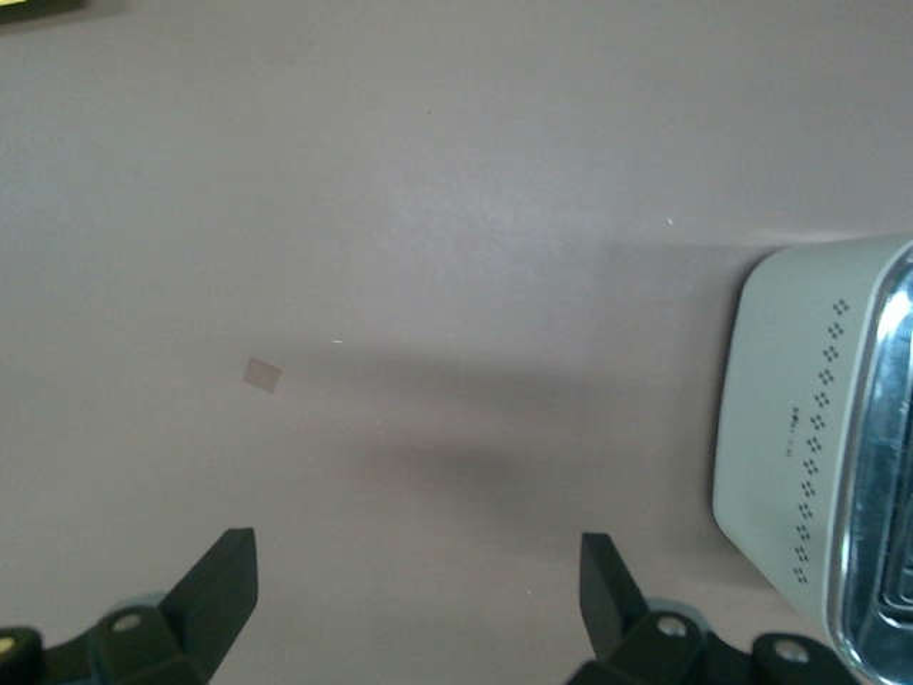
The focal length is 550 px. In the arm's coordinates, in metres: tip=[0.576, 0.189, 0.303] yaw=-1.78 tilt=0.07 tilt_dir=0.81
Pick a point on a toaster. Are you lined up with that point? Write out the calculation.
Toaster: pixel (813, 487)
Going straight down, the gripper lands at: (467, 387)
Offset right in the picture ≈ 0.205 m
Offset up in the picture ≈ -0.036 m
Picture right, in the arm's axes = (cos(yaw), sin(yaw)) = (cos(-1.78), sin(-1.78)) = (-0.208, -0.978)
Picture up, in the arm's axes = (-sin(yaw), cos(yaw)) = (0.978, -0.208)
Move = offset right × picture right + offset up × picture up = 0.205 × (-0.208, -0.978) + (-0.036) × (0.978, -0.208) = (-0.078, -0.193) m
New position = tip + move = (0.576, 0.189) + (-0.078, -0.193) = (0.498, -0.004) m
Distance to move = √((-0.078)² + (-0.193)²) = 0.208 m
Lined up (within 0.02 m)? 0.208 ≥ 0.02, so no
